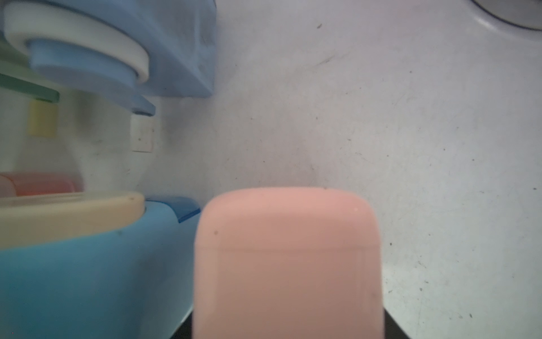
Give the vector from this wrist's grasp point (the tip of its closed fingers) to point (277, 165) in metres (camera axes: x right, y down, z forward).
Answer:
(-0.002, -0.053, 0.023)

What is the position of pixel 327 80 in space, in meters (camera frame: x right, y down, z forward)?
(0.029, -0.052, 0.117)

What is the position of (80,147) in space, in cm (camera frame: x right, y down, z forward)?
(-12.5, -1.3, 11.8)

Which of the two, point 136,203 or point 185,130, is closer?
point 136,203

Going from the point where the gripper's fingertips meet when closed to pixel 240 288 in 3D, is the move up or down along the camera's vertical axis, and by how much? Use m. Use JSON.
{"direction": "up", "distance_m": 0.021}

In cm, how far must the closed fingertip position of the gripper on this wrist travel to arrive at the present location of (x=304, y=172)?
5.6

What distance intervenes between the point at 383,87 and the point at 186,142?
0.13 metres

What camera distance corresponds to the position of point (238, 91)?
11.7 centimetres

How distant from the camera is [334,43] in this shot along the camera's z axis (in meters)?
0.12

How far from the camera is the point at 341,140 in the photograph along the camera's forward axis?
118 millimetres

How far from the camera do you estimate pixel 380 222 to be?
0.12 meters

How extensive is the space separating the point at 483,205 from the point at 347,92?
109mm

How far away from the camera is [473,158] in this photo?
11.9cm

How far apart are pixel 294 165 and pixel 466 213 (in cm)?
11.2

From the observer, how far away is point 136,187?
119mm

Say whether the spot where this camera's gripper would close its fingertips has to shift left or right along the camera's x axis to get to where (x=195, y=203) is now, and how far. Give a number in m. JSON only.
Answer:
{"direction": "left", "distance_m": 0.053}

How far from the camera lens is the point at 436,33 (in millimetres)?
117

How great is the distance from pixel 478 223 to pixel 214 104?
18.0 centimetres

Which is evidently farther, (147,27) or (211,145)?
(211,145)

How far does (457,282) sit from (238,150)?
0.524 ft

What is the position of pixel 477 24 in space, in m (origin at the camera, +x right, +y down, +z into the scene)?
(0.121, -0.085, 0.117)

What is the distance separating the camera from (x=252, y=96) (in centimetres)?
11.7

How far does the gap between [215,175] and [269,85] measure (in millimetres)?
62

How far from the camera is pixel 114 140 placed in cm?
11.8
